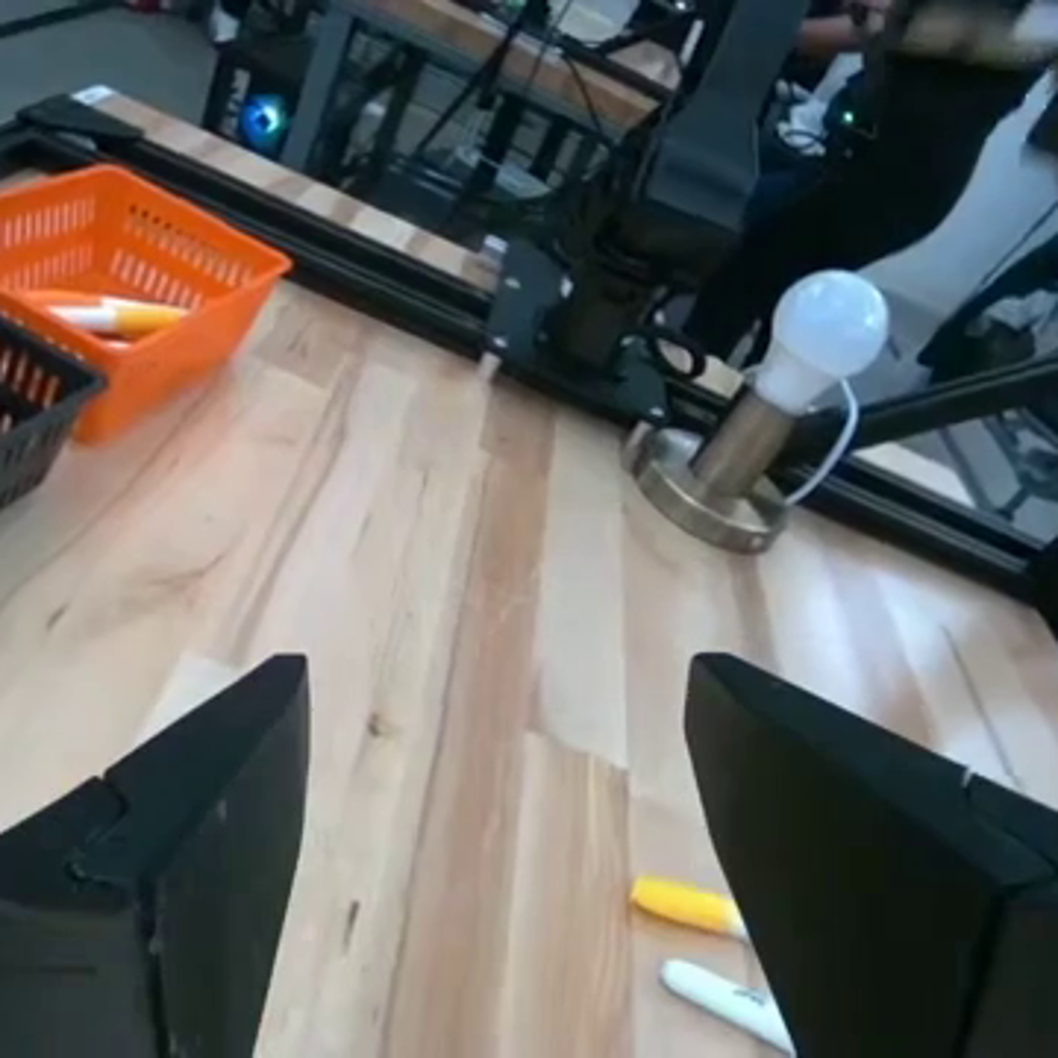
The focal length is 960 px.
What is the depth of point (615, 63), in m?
1.775
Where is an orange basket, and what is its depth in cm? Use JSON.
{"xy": [92, 233], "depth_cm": 49.6}
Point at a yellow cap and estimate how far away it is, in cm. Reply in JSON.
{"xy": [665, 897], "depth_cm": 32.9}
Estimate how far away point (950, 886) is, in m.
0.063
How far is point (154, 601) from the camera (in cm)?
35.3
